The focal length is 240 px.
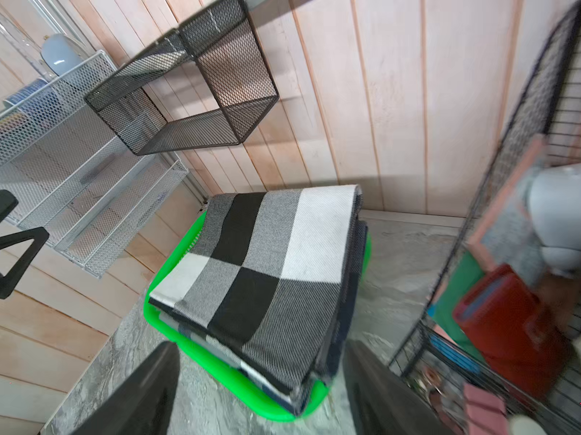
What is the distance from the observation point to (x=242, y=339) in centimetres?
29.7

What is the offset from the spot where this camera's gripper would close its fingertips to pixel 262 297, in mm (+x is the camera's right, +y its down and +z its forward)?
(-29, 50, 229)

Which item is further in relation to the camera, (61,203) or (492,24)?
(61,203)

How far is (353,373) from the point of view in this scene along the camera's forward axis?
90mm

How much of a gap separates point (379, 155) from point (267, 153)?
0.807ft

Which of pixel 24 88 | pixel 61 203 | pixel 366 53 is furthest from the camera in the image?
pixel 61 203

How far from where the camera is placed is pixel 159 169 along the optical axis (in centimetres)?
62.3

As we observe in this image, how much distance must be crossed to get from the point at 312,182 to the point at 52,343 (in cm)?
68.3

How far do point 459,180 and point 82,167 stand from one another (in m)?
0.691

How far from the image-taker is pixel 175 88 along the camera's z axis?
0.510m

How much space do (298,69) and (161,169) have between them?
0.444 metres

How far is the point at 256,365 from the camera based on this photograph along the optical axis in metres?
0.274

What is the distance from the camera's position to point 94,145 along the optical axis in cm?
50.3

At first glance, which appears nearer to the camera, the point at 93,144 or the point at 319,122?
the point at 319,122

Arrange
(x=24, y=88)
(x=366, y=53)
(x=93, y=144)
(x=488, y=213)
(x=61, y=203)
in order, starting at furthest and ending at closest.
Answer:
(x=93, y=144), (x=61, y=203), (x=24, y=88), (x=366, y=53), (x=488, y=213)

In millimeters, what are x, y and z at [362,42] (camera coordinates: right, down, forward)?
(92, -214, 329)

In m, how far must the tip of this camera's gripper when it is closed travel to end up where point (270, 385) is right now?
0.200

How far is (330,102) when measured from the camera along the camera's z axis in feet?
1.346

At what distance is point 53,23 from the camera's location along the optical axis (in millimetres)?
422

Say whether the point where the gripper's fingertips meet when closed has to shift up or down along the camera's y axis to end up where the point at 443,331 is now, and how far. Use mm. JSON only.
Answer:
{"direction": "down", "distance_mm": 60}

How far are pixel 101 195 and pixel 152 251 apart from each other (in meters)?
0.208

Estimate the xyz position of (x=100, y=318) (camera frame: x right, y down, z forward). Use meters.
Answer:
(-0.486, 0.241, 0.574)

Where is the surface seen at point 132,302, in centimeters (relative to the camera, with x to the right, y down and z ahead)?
(-44.3, 22.0, 63.7)

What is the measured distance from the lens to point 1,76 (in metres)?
0.368

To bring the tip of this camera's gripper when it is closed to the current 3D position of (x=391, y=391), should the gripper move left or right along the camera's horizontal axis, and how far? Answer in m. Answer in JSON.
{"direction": "right", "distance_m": 0.037}

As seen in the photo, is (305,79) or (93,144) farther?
(93,144)
